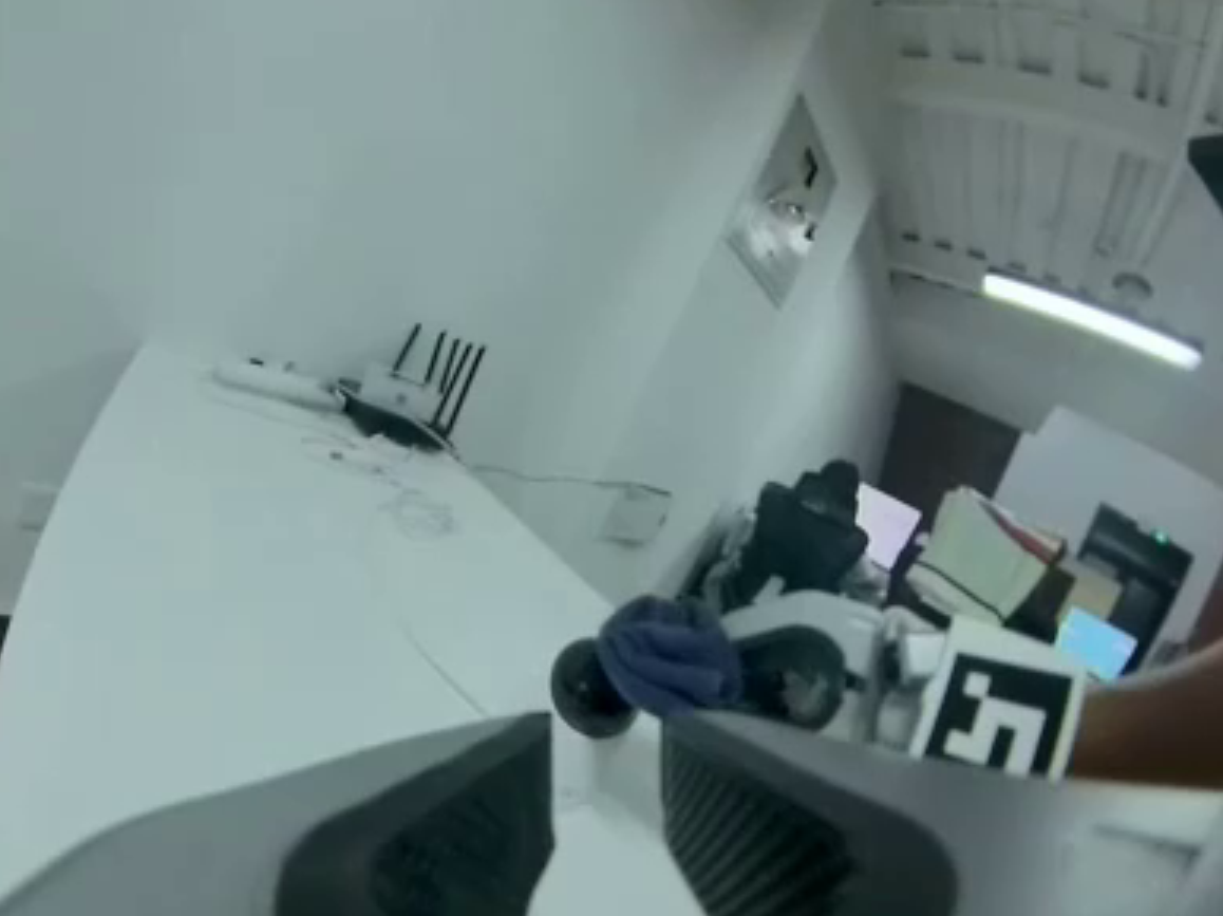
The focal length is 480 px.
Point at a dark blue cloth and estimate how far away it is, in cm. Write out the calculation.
Position in the image: (670, 660)
Opposite edges: (600, 656), (736, 656)
Span in pixels = 736 - 600 = 136 px
Physical span: about 7.2 cm
Distance = focal length * physical span / span in pixels = 480 * 7.2 / 136 = 25.4 cm
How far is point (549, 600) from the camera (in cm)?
58.0
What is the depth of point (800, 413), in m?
2.551
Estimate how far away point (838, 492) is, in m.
1.983
